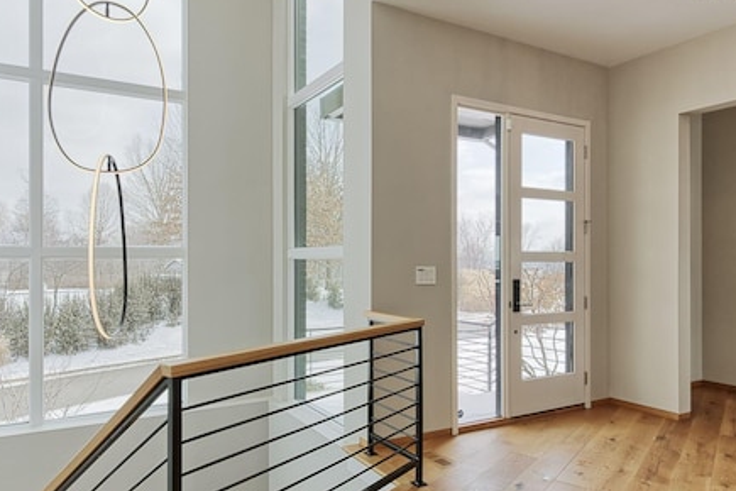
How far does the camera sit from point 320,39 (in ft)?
14.3

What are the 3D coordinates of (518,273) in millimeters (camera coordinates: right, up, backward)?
(1127, -216, -3931)

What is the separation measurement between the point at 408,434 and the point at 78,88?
12.7 ft

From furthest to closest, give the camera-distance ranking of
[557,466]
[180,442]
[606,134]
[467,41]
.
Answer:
[606,134], [467,41], [557,466], [180,442]

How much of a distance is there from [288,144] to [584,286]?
116 inches

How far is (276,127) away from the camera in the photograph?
4.98 m

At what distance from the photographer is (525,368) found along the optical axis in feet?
13.0

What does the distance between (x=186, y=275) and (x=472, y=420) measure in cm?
278

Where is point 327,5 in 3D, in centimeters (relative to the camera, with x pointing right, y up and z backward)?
(-36, 200, -425)

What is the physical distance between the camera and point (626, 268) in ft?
14.3

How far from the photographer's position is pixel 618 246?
4.43 metres

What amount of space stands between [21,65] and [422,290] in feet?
12.2

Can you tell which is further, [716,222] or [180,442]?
[716,222]

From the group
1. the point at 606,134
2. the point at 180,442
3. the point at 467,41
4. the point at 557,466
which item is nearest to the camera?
the point at 180,442

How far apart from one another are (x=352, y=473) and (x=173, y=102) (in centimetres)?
357

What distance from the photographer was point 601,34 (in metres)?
3.87

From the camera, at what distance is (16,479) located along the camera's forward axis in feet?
12.2

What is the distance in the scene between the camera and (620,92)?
176 inches

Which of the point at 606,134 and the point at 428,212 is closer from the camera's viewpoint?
the point at 428,212

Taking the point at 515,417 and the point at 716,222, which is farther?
the point at 716,222

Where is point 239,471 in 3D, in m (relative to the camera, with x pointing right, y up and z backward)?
(-1.25, -2.18, -4.73)

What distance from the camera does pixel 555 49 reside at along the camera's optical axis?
163 inches

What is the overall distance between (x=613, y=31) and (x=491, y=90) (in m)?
0.95
